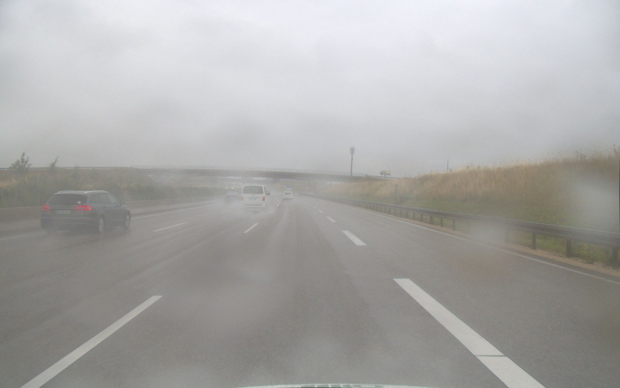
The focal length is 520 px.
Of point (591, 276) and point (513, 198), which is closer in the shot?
point (591, 276)

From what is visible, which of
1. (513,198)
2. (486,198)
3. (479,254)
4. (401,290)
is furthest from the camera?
(486,198)

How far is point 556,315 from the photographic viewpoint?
6503mm

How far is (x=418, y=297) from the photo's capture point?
7720mm

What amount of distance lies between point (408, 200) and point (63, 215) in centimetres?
3930

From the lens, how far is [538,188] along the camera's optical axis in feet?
88.9

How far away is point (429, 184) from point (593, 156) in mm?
24406

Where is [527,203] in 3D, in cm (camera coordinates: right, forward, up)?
(1060, 2602, -60)

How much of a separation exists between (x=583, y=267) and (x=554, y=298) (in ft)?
12.6

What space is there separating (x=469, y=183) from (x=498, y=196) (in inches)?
299

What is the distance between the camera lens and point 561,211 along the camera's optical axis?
2212 centimetres

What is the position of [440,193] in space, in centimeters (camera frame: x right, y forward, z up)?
(1020, 4240, -17)

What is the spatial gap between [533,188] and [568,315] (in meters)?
22.6

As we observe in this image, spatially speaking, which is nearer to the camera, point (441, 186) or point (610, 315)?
point (610, 315)

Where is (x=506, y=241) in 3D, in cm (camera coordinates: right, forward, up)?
(645, 1763, -162)

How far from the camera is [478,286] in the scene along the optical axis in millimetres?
8693

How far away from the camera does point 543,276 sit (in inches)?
380

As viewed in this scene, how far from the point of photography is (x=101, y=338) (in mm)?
5458

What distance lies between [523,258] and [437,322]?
7045 mm

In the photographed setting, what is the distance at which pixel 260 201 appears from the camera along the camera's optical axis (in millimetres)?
36835

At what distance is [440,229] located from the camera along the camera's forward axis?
22.7 metres

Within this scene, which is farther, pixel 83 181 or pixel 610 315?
pixel 83 181

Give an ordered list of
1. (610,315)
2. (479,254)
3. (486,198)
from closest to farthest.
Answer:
(610,315) < (479,254) < (486,198)
